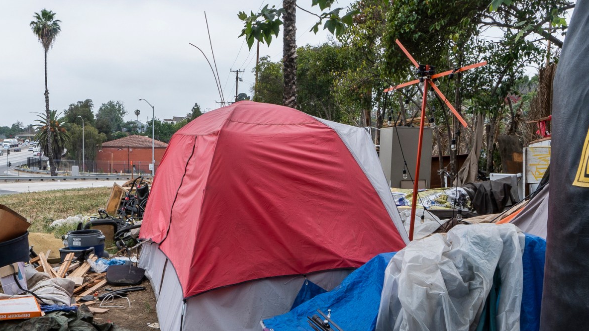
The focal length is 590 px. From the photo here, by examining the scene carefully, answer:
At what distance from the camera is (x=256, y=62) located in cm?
2929

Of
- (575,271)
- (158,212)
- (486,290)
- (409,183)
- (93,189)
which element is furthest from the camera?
(93,189)

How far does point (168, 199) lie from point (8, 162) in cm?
6538

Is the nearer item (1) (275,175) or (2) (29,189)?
(1) (275,175)

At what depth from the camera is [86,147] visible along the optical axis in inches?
2422

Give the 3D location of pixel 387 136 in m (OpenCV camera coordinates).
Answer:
(2.08, -0.62, 14.21)

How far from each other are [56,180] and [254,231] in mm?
34157

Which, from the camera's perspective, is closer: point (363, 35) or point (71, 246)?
point (71, 246)

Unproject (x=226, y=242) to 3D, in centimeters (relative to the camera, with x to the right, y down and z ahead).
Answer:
(-59, 65, 488)

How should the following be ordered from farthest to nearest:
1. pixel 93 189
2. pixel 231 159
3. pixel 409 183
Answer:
pixel 93 189, pixel 409 183, pixel 231 159

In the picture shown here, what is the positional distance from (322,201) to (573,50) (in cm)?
392

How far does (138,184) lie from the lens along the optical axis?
12684mm

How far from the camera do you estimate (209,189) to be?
16.3ft

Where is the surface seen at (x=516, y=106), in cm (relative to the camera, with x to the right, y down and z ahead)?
(595, -155, 1724)

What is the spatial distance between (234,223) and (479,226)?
1.91m

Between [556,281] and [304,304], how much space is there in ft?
11.2

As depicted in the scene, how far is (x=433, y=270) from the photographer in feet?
13.4

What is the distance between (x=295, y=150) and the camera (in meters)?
5.41

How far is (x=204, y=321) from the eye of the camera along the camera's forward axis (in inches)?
184

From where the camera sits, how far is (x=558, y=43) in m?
6.99

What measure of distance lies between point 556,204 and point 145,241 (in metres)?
6.90

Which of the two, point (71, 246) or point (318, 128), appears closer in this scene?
point (318, 128)

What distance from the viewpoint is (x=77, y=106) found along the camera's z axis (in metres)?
63.0
